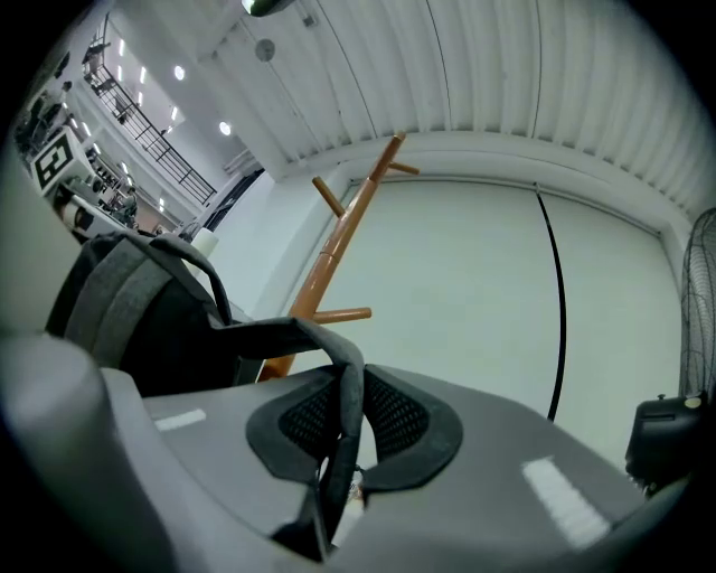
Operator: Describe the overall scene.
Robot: This is a wide, distorted indoor view looking up towards a white ribbed ceiling and pale walls. A wooden stand with pegs rises behind a dark bag, and grey gripper parts fill the bottom of the picture. At the upper left, the room opens out to an upper level with a dark railing and bright lights.
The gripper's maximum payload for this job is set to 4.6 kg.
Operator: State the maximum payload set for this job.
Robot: 4.6 kg
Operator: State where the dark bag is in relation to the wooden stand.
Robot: The dark bag is next to the lower part of the wooden stand, on its left in the picture.
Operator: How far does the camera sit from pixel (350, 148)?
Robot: About 1.503 metres from the camera.
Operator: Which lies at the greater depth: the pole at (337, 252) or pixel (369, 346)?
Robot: Pixel (369, 346) is the more distant one.
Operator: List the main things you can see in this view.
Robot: There is a wooden stand with pegs, a dark bag with straps, a fan, a black cable, pale walls, a ribbed ceiling and grey gripper parts.
